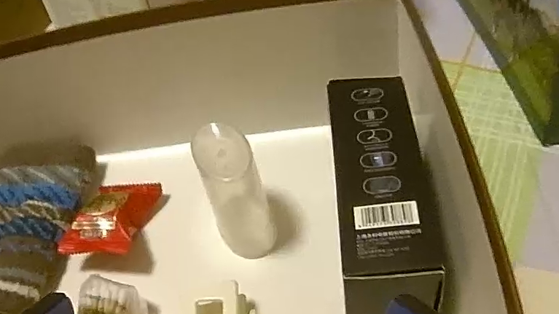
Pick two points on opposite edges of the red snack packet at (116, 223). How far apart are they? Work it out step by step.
Physical size ≈ 3.9 cm
Edges: (88, 203), (136, 237)
Size in the image = √((136 - 88)² + (237 - 203)²) = 59 px
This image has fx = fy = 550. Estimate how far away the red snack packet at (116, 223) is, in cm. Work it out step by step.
Distance from the camera = focal length × physical size / size in the image = 550 × 3.9 / 59 = 36.4 cm
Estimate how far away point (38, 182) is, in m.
0.373
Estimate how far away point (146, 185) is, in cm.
36.7
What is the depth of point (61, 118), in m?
0.388
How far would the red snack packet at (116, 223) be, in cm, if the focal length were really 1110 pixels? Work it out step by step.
Distance from the camera = focal length × physical size / size in the image = 1110 × 3.9 / 59 = 73.4 cm
